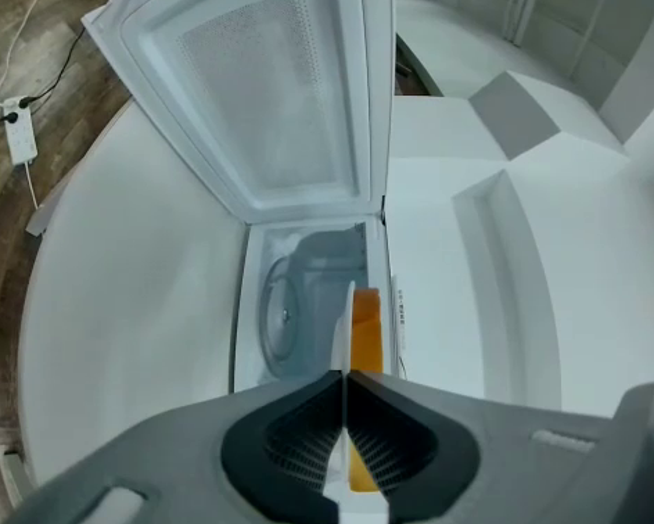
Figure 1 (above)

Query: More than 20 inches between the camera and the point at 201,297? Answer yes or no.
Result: No
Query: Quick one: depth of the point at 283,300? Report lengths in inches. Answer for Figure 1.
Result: 16.6
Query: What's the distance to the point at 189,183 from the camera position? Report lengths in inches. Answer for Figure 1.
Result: 9.9
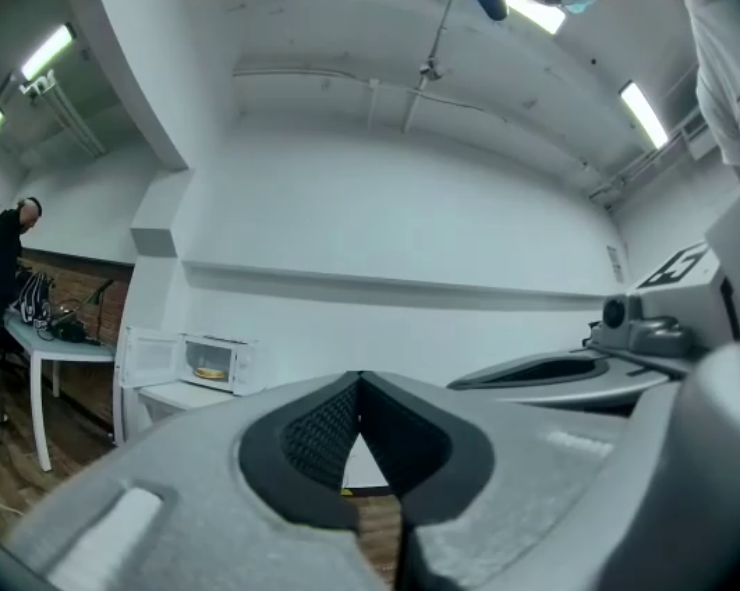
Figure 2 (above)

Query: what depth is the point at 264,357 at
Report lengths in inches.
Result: 41.5
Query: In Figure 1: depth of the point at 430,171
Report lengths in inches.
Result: 23.9
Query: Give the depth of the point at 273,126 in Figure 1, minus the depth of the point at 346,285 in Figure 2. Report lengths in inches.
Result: -49.3
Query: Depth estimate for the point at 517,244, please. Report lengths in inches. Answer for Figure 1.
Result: 20.4
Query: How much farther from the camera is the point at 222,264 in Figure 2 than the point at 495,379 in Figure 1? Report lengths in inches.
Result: 28.5
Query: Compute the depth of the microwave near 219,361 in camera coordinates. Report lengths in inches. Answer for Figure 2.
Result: 45.0
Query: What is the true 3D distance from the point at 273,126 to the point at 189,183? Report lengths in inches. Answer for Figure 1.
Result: 5.5
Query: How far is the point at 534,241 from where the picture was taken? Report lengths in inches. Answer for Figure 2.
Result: 67.1
